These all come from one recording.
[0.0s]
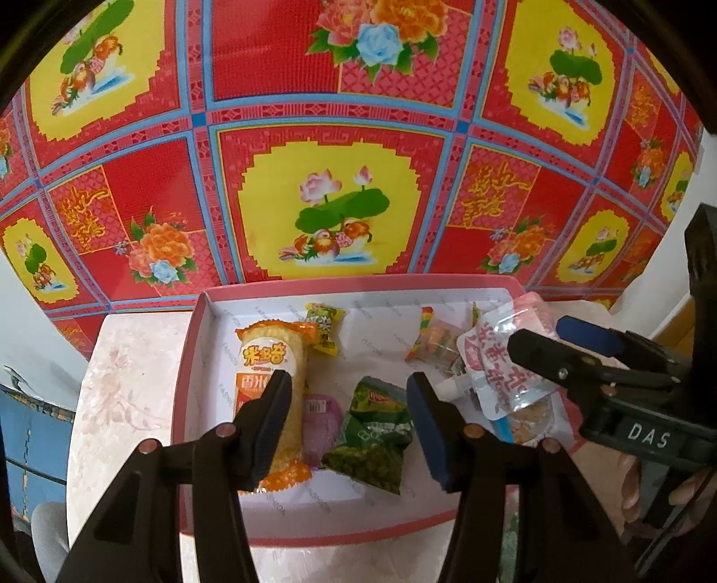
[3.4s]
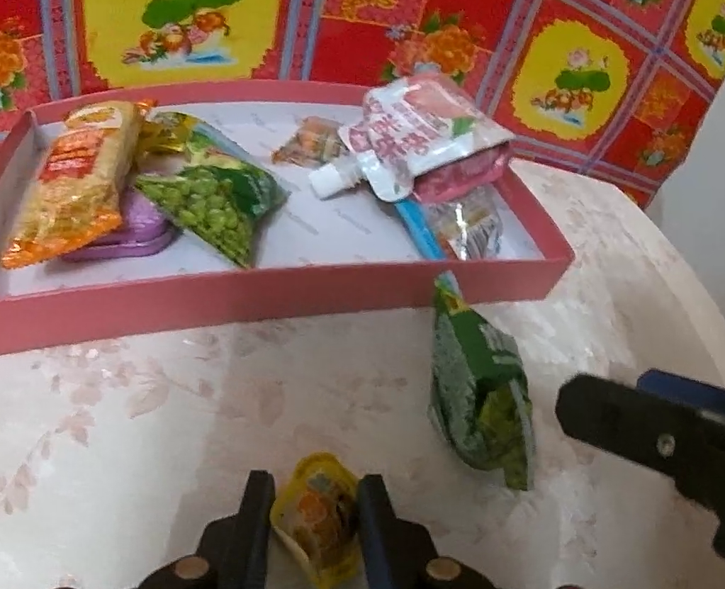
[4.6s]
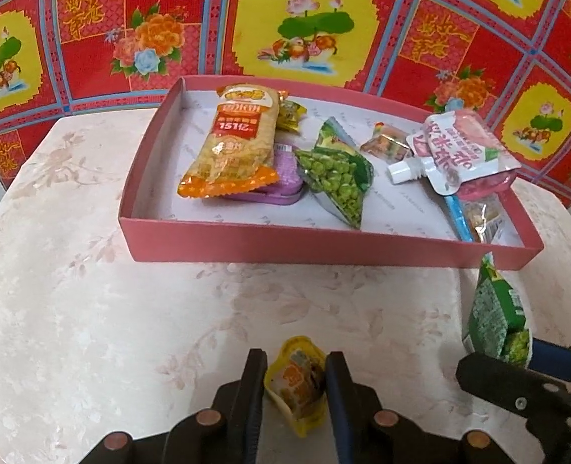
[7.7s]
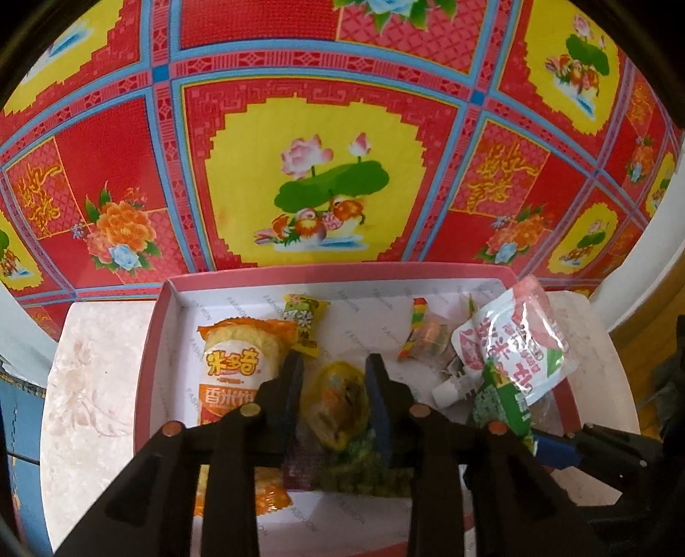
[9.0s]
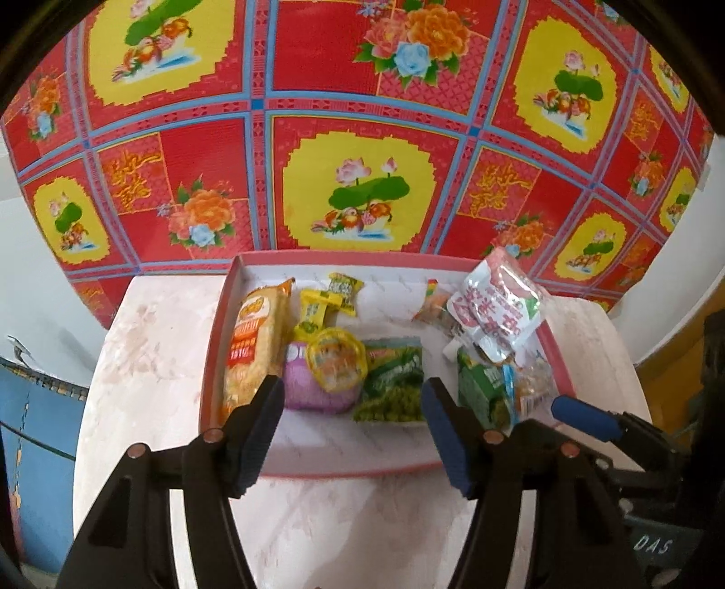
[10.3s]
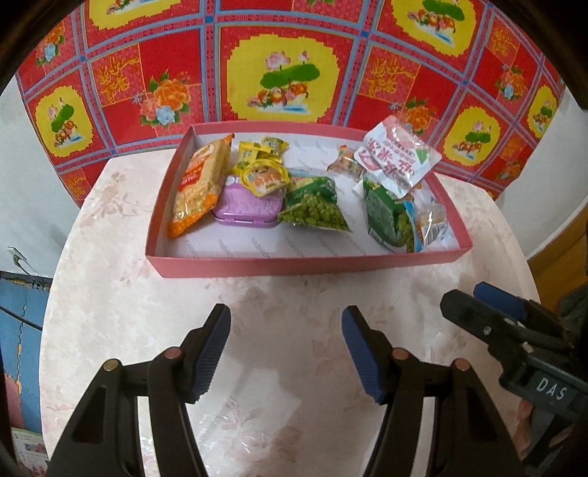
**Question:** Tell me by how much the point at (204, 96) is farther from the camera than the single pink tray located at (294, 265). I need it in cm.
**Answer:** 4.1

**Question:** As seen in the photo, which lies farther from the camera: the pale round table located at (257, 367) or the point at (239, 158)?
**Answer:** point at (239, 158)

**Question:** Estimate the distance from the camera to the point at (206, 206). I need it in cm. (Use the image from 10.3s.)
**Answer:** 15.5

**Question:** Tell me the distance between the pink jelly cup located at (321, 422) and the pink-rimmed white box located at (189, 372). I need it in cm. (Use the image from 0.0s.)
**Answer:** 9.2

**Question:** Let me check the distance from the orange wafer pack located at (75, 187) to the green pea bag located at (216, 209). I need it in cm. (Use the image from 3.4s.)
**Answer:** 6.0

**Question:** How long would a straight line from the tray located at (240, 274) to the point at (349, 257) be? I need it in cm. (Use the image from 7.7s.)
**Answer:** 7.2

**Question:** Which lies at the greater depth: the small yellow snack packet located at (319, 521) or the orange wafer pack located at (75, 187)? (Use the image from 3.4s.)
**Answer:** orange wafer pack

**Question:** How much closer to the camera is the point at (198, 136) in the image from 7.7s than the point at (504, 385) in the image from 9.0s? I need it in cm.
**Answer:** 7.2

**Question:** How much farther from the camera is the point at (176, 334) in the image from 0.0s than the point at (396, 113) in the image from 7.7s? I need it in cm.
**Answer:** 9.9

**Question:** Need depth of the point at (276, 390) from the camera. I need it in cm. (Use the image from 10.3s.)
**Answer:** 12.1

